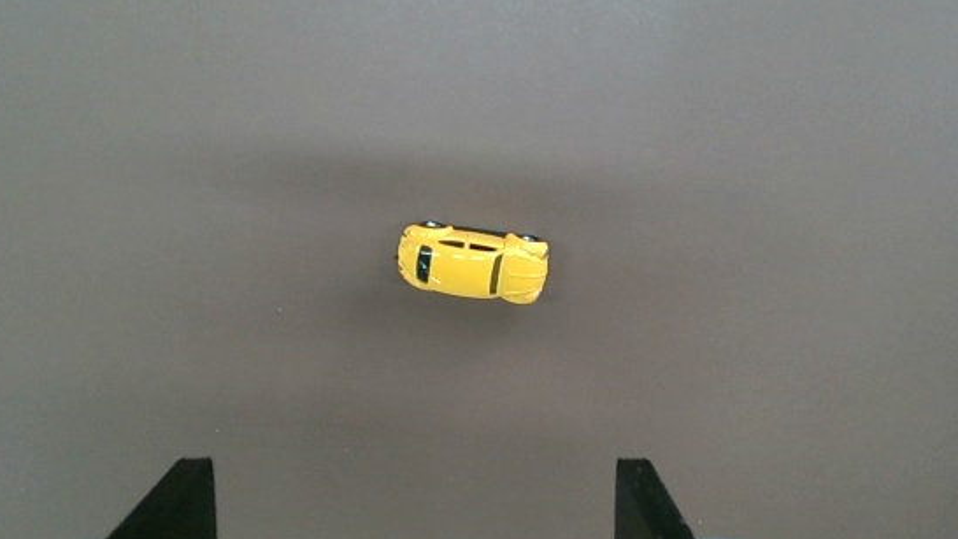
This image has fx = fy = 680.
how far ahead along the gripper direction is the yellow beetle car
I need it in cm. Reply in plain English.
29.8 centimetres in the pointing direction.
